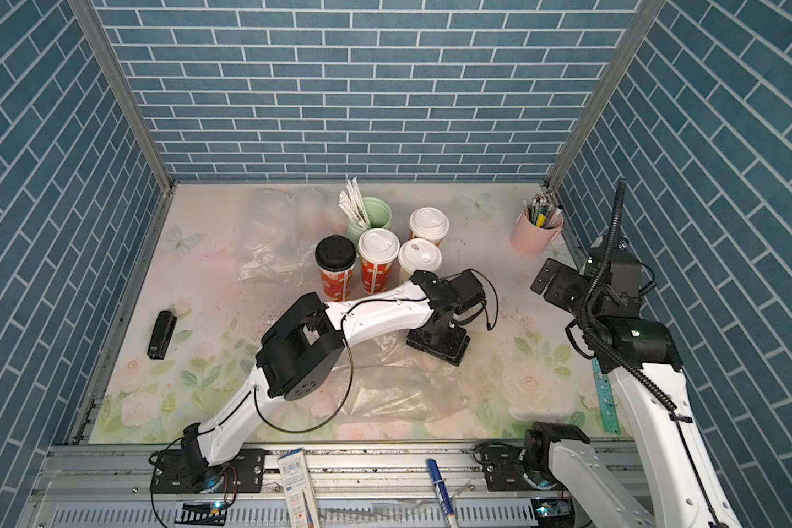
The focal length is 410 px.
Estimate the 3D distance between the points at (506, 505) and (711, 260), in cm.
57.4
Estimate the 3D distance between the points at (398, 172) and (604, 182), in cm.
54.4
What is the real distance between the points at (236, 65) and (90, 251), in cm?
54.1
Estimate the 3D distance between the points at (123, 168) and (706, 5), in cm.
129.8
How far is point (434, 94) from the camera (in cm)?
103.8
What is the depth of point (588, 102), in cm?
106.1
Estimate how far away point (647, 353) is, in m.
0.48
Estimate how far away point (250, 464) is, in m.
0.75
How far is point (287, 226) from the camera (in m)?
1.10
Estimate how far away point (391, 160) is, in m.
1.22
